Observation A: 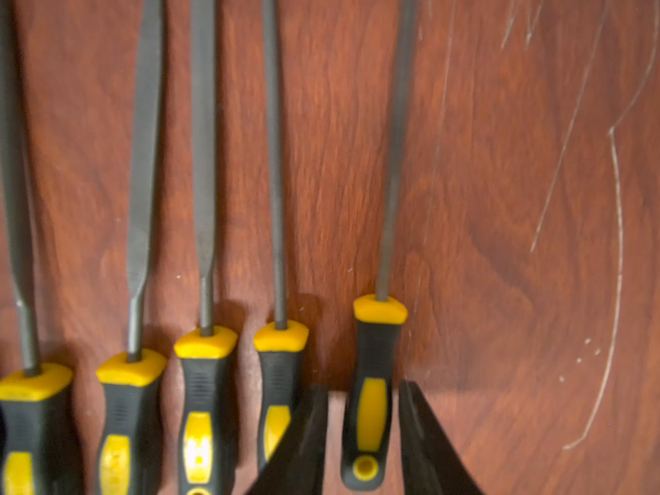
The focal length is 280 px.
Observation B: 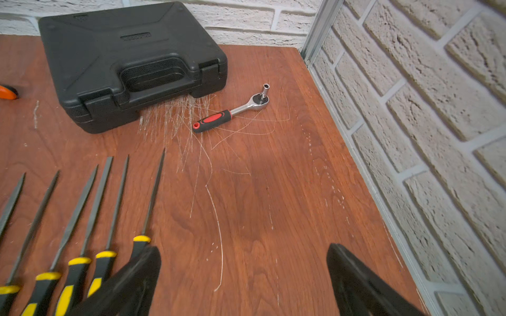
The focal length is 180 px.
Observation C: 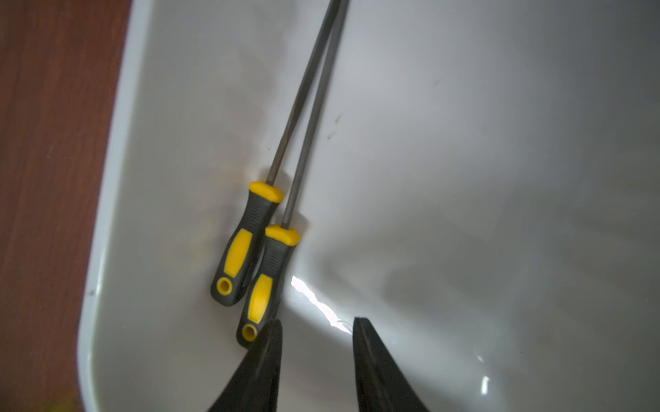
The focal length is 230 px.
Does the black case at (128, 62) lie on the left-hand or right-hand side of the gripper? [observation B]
Left, that's it.
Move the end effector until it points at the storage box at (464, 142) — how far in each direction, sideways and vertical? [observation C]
It needs 6.1 centimetres right and 6.5 centimetres up.
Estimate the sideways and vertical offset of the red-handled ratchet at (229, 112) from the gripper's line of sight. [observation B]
3.2 centimetres left and 1.6 centimetres up, then it's aligned.
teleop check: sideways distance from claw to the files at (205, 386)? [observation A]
5.3 centimetres left, approximately.
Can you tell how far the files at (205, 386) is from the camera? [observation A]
8.9 centimetres from the camera.
